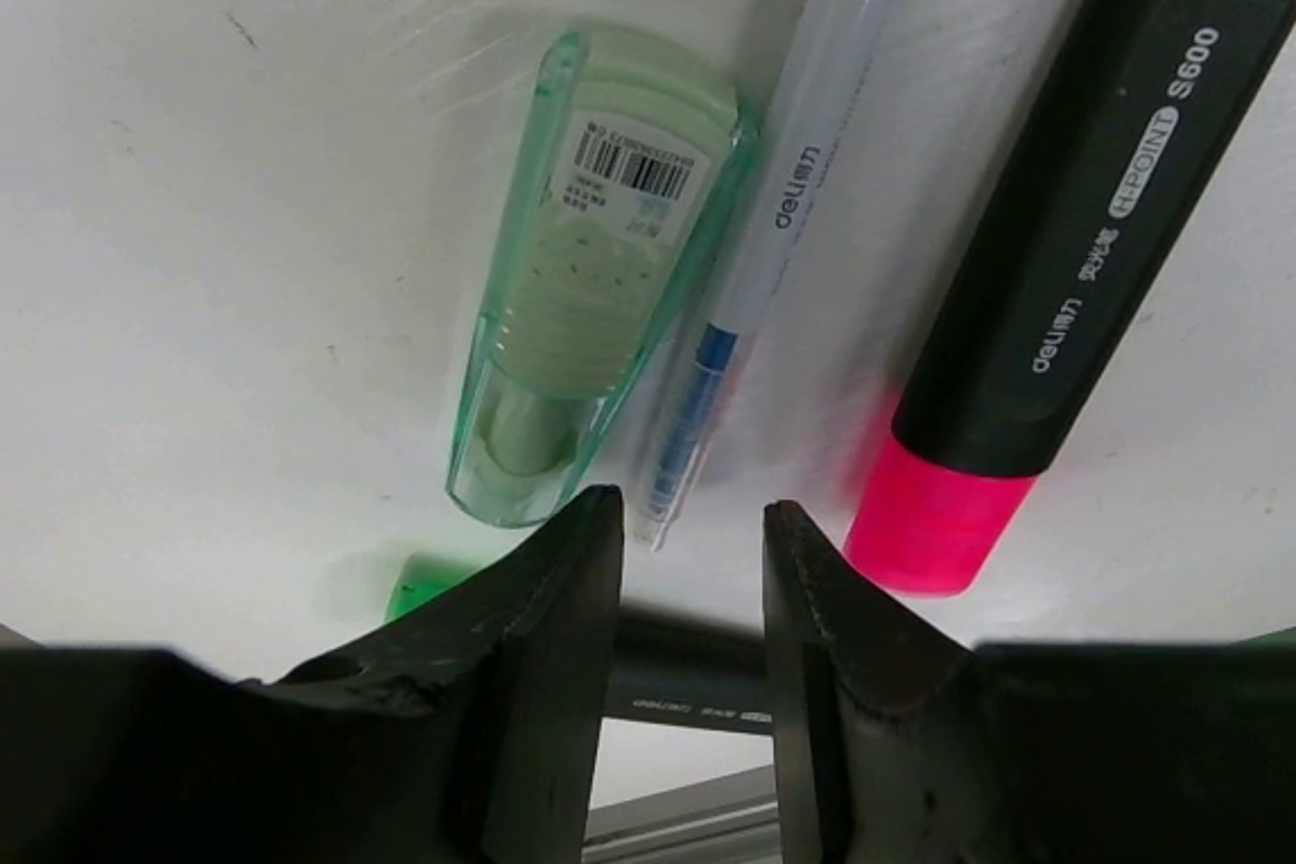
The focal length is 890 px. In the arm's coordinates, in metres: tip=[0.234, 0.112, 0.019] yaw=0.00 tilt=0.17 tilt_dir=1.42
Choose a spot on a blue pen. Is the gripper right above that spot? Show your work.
Blue pen: at (842, 21)
Going straight down, the gripper lands at: (688, 488)
Error right in the image ≈ 0.020 m
Error up in the image ≈ 0.079 m
Image right, in the arm's axes = (cos(yaw), sin(yaw)) = (cos(0.00), sin(0.00)) = (1.000, 0.000)
Image up, in the arm's axes = (-sin(yaw), cos(yaw)) = (0.000, 1.000)
Move = error right × image right + error up × image up = 0.020 × (1.000, 0.000) + 0.079 × (0.000, 1.000) = (0.020, 0.079) m
Target = tip + move = (0.234, 0.112) + (0.020, 0.079) = (0.254, 0.191) m
Length of the move = √(0.020² + 0.079²) = 0.081 m
Lined up (within 0.02 m)? 0.081 ≥ 0.02, so no
